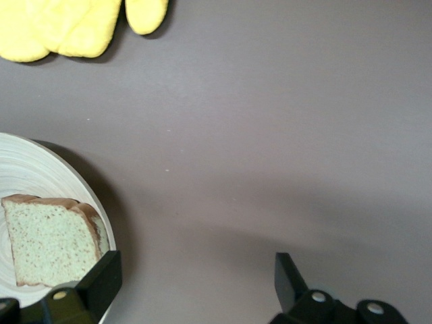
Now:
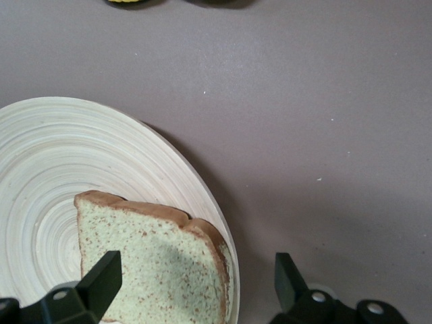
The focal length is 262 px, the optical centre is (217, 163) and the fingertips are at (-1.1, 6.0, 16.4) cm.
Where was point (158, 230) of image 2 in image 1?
[55, 213]
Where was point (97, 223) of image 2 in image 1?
[18, 215]
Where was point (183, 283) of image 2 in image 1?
[74, 245]
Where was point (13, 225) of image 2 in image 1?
out of view
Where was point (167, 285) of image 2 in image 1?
[65, 249]
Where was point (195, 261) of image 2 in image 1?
[78, 229]
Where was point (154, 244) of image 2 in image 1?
[54, 222]
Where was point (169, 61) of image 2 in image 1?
[62, 100]
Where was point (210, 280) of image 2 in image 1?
[87, 239]
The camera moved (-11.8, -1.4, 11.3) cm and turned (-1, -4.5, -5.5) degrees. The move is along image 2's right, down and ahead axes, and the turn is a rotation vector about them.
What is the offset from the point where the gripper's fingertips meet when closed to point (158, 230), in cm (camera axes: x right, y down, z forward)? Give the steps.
Same point in image 1: (55, 213)
Lens distortion: small
With the camera's turn undone = (55, 213) rotated by (1, 4.5, 5.5) degrees = (79, 192)
Parallax in x = 79 − 158 = -79 px
Pixels from centre = 79 − 217 = -138 px
Depth = (focal length × move right − pixels from centre × move ahead) / parallax = (262 × (-11.8) − (-138) × 11.3) / (-79) = (-3091.6 − (-1559.4)) / (-79) = -1532.2 / (-79) = 19.4 cm
Right of the camera = (x − centre x) × depth / focal length = (158 − 217) × 19.4 / 262 = -4.4 cm
Down from the camera = (y − centre y) × depth / focal length = (230 − 163) × 19.4 / 262 = 5.0 cm
Offset = (right, down, depth) − fingertips = (-4.4, 5.0, 19.4) − (-1.1, 6.0, 16.4) = (-3.3, -1.0, 3.0) cm
Would the fingertips close on that exact spot? no
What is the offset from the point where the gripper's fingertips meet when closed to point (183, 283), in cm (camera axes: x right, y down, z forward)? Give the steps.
Same point in image 1: (74, 245)
Lens distortion: small
With the camera's turn undone = (74, 245) rotated by (1, 4.5, 5.5) degrees = (94, 224)
Parallax in x = 94 − 183 = -89 px
Pixels from centre = 94 − 217 = -123 px
Depth = (focal length × move right − pixels from centre × move ahead) / parallax = (262 × (-11.8) − (-123) × 11.3) / (-89) = (-3091.6 − (-1389.9)) / (-89) = -1701.7 / (-89) = 19.1 cm
Right of the camera = (x − centre x) × depth / focal length = (183 − 217) × 19.1 / 262 = -2.5 cm
Down from the camera = (y − centre y) × depth / focal length = (283 − 163) × 19.1 / 262 = 8.7 cm
Offset = (right, down, depth) − fingertips = (-2.5, 8.7, 19.1) − (-1.1, 6.0, 16.4) = (-1.4, 2.7, 2.7) cm
Would the fingertips close on that exact spot? no
